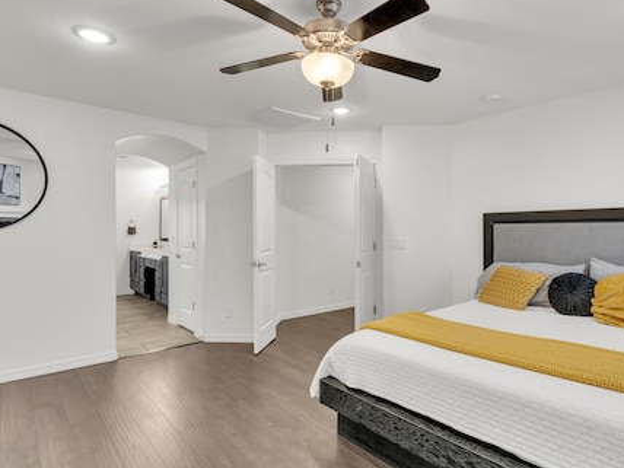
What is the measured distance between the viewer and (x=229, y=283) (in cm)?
456

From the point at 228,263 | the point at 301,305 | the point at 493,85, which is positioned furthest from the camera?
the point at 301,305

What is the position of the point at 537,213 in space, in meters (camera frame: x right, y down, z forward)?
(2.13, -0.19, 3.44)

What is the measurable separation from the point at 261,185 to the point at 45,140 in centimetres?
191

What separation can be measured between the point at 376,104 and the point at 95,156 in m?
2.72

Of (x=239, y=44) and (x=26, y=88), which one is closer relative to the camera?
(x=239, y=44)

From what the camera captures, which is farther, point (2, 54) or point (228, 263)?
point (228, 263)

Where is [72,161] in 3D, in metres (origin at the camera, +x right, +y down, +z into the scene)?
(-2.17, -0.67, 3.79)

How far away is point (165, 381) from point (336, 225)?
3.41m

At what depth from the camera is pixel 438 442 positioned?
1.77 metres

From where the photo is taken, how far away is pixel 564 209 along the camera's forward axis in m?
3.30

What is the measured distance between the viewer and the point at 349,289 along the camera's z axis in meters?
6.32

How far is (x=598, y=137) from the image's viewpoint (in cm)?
308

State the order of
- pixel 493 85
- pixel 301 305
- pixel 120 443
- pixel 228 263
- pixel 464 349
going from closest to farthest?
pixel 464 349 < pixel 120 443 < pixel 493 85 < pixel 228 263 < pixel 301 305

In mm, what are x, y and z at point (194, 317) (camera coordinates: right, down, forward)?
(-1366, 987, 4783)

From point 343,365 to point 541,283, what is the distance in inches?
71.1

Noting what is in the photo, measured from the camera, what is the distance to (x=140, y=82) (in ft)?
10.5

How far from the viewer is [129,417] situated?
9.02 ft

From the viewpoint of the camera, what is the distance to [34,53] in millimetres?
2737

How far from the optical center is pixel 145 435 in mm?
2504

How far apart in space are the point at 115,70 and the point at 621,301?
3.89 metres

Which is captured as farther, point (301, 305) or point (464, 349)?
point (301, 305)

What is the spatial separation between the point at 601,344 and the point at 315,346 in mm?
2829
